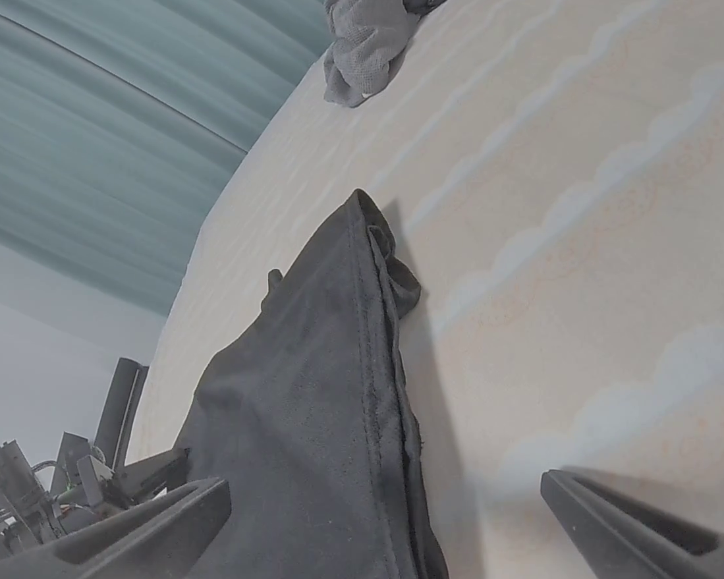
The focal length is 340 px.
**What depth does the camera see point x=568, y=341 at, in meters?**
0.102 m.

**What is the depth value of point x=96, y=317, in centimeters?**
214.0 cm.

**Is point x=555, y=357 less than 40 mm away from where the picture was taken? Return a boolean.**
False

